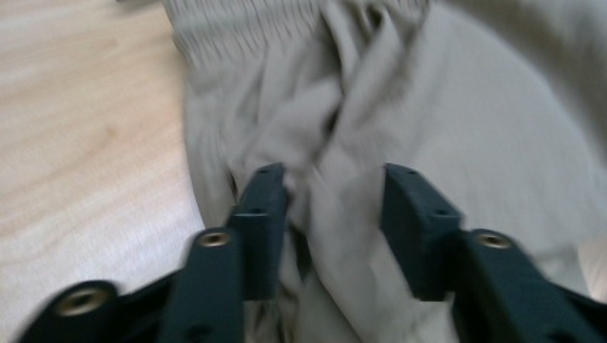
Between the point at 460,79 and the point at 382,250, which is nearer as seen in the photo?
the point at 382,250

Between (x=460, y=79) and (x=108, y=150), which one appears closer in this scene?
(x=108, y=150)

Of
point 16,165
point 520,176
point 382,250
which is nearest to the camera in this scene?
point 382,250

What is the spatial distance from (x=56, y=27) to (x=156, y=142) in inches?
4.21

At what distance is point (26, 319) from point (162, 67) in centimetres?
13.8

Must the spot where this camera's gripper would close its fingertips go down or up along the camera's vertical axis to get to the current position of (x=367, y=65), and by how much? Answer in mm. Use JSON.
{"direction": "up", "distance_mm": 69}

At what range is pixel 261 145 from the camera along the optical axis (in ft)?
0.52

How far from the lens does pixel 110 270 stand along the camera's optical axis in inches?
5.12

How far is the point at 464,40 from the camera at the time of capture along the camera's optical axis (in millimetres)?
205

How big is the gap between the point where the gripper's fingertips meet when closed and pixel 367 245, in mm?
28

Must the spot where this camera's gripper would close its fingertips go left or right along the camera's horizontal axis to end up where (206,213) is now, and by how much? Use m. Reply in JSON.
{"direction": "left", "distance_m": 0.053}

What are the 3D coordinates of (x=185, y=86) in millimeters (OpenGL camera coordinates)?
(-68, 49, -178)

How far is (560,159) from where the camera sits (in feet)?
0.60

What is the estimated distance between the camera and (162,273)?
0.433ft

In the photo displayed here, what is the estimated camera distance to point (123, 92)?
0.566ft

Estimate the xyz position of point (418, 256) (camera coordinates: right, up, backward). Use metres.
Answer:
(0.028, -0.021, -0.076)

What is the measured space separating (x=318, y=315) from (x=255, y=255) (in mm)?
47

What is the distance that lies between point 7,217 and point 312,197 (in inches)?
5.23

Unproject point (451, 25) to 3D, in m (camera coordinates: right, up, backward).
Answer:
(0.098, 0.098, -0.205)

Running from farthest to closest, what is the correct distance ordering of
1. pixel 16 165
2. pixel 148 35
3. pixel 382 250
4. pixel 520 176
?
pixel 148 35
pixel 520 176
pixel 16 165
pixel 382 250

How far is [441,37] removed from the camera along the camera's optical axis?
0.20m

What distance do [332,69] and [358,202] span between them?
9.2 cm

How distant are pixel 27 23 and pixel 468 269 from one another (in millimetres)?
259

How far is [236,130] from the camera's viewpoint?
165mm

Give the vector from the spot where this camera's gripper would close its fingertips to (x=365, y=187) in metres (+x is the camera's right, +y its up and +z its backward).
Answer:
(0.019, 0.000, -0.028)

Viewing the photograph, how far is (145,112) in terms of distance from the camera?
168 millimetres

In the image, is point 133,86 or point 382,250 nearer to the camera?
point 382,250
